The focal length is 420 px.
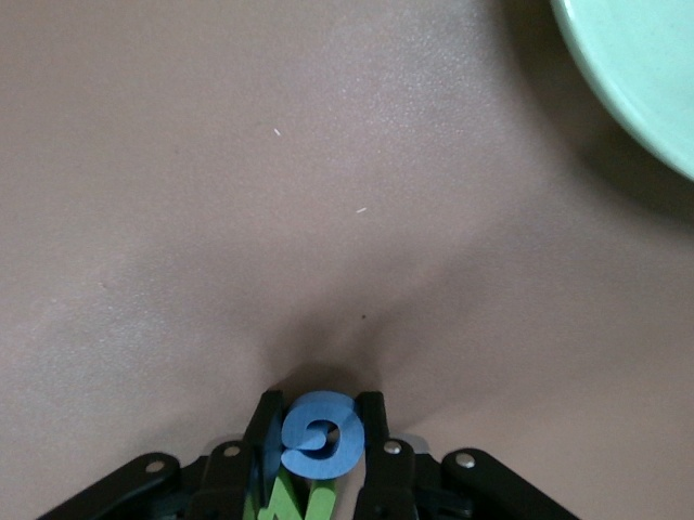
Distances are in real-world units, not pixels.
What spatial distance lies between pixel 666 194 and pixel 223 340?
0.17m

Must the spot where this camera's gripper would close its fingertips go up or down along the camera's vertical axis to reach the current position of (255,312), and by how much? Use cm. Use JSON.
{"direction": "up", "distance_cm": 4.1}

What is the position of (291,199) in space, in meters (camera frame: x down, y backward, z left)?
(-0.022, -0.147, 0.020)

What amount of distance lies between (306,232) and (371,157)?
0.04m

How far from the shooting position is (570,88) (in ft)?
0.46

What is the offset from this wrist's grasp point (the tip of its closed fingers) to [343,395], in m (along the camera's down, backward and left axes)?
(-0.010, 0.009, -0.009)

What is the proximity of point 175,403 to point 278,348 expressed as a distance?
1.78 inches

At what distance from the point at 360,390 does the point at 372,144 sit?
0.294 feet

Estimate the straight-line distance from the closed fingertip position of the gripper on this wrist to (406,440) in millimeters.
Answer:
34

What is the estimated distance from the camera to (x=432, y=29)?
5.50 inches

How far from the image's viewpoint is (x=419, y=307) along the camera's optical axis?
0.15 meters

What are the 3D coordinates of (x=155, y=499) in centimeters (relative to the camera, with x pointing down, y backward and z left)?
(5.9, -10.2, 4.8)

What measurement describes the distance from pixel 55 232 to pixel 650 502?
246 millimetres

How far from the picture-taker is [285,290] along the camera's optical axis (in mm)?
152

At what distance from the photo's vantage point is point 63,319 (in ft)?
0.50

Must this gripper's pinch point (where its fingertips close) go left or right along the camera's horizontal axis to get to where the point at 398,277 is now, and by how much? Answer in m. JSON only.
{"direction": "right", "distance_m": 0.028}

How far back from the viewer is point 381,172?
0.15 metres

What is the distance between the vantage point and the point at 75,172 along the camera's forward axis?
14.6 centimetres

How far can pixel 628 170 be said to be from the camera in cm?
14.4

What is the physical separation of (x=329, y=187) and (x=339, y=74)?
3.8 cm

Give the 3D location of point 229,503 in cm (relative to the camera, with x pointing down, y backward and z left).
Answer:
(5.1, -8.8, 2.5)

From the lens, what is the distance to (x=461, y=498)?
10.1 centimetres
